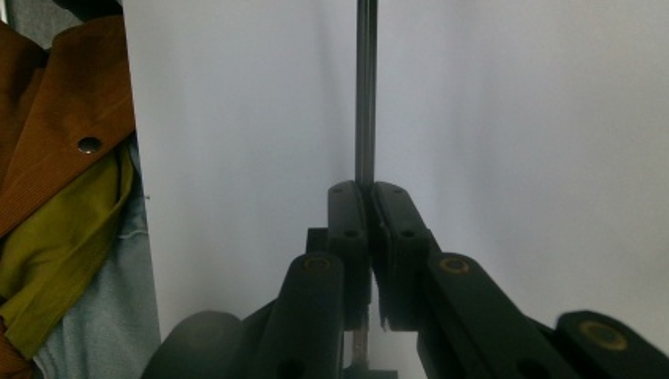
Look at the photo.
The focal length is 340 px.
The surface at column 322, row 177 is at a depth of 0.17 metres.
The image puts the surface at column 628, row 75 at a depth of 0.16 metres.
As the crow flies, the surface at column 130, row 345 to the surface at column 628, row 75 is 0.34 metres.
